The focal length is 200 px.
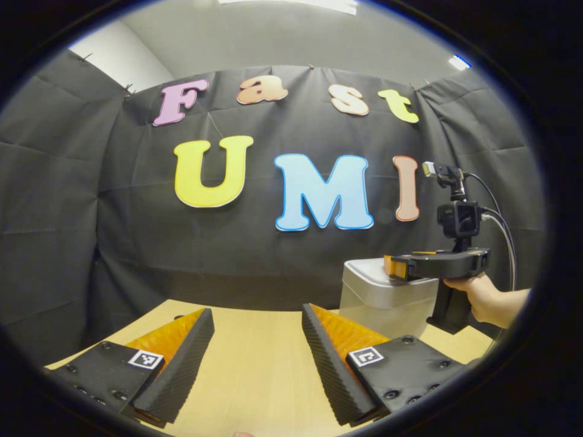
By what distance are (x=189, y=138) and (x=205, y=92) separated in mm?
351

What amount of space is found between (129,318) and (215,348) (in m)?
0.743

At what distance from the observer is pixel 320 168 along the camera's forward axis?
2.500ft

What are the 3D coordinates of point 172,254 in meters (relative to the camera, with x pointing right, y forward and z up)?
(-0.486, 0.683, -0.168)

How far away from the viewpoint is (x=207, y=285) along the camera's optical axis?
2.305 feet

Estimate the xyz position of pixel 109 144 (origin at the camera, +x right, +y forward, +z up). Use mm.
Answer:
(-1034, 685, 531)

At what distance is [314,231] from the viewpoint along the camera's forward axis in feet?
2.428

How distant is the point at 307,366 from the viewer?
0.373 meters

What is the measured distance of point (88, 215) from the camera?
1.945ft

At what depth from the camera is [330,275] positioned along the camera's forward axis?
74.1 cm

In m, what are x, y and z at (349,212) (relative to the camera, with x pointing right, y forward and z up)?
(0.232, 0.751, 0.030)

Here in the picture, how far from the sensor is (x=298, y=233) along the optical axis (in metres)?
0.737

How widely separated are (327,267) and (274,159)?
529 mm

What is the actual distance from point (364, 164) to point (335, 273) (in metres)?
0.525

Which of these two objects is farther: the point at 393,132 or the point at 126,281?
the point at 393,132

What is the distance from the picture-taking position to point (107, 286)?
0.631 m

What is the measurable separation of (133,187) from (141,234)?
0.267 m

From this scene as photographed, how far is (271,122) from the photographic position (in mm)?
756

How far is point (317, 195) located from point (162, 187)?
651 mm
